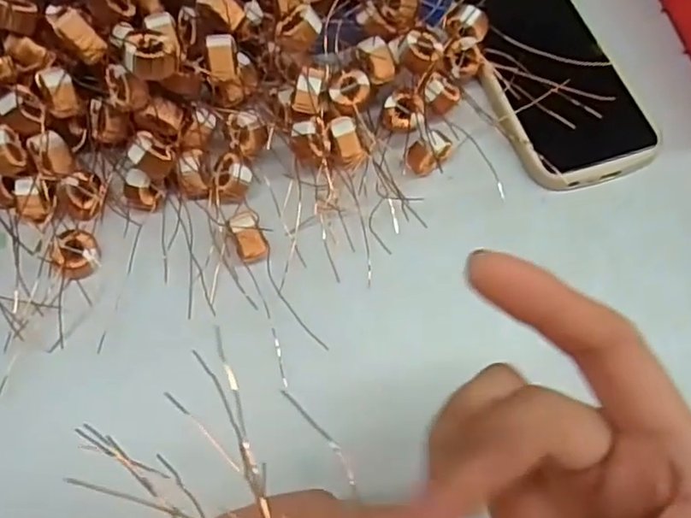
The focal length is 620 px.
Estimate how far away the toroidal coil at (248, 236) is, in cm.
33.3
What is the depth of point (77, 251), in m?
0.326
